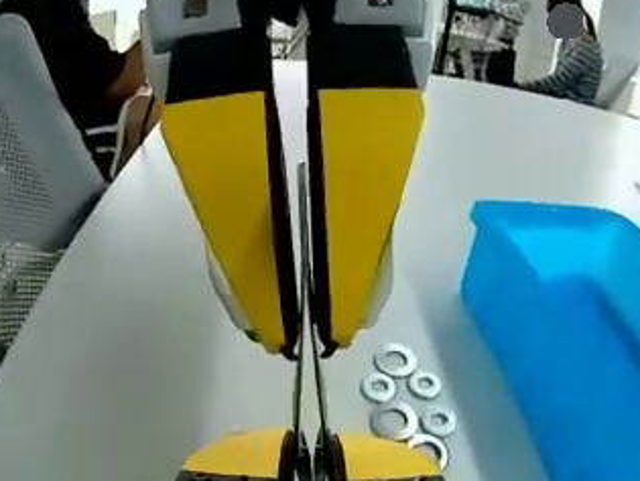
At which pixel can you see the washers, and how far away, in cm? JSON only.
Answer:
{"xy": [376, 386], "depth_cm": 17.5}

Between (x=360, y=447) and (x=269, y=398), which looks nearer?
(x=360, y=447)

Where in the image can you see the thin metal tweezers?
(307, 392)

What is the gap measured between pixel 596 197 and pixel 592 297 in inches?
7.55

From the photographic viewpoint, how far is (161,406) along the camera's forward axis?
15.5cm

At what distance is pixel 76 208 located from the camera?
0.278 m

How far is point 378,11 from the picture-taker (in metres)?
0.090

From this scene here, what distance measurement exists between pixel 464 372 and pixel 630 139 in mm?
726

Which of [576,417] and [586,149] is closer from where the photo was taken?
[576,417]

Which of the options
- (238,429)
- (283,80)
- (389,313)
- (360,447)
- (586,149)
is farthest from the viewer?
(283,80)

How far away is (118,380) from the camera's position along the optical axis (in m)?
0.162

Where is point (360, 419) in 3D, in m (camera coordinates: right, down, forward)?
(0.016, 0.071, 0.160)

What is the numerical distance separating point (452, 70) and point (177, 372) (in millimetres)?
2446

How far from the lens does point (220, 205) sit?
0.231 feet

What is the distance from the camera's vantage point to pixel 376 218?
0.234 feet

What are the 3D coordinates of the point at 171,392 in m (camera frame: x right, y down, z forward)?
(-0.061, 0.063, 0.161)

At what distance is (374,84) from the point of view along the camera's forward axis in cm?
7.9

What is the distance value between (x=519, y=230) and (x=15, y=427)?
10.33 inches

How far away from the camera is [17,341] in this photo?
0.167 m
